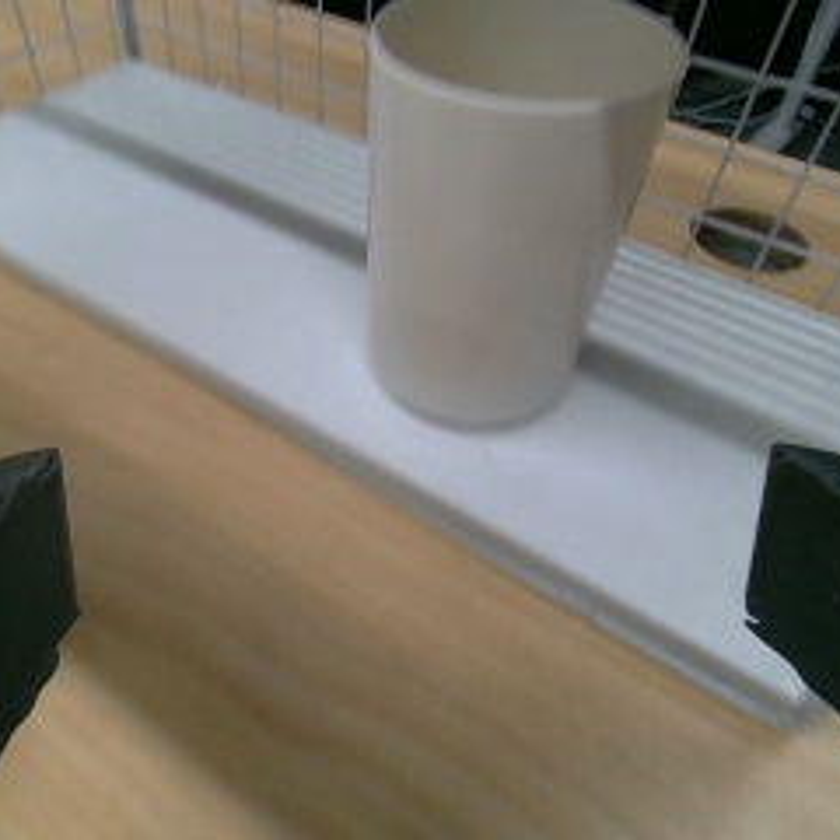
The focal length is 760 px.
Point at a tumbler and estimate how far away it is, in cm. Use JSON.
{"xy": [512, 197], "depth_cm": 16.6}
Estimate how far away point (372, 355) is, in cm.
23.8
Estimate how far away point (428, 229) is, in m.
0.18
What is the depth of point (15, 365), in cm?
26.9
